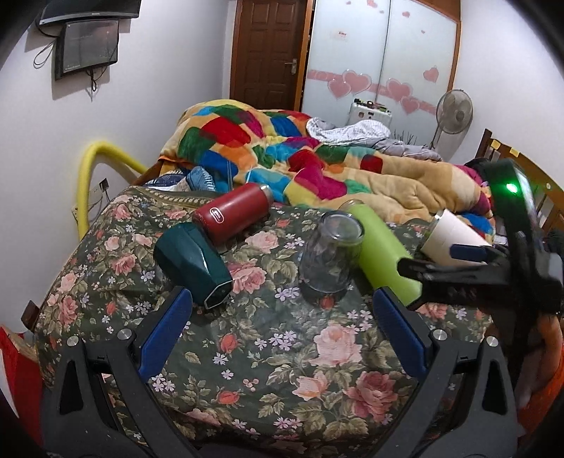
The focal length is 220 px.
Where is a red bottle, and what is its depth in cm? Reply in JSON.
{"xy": [230, 214], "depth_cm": 28.9}
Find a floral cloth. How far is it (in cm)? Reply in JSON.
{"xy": [273, 369], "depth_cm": 18.8}
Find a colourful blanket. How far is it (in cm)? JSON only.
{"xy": [220, 135], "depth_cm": 64.9}
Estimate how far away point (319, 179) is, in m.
0.602
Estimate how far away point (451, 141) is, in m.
1.517
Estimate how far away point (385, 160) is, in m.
0.713
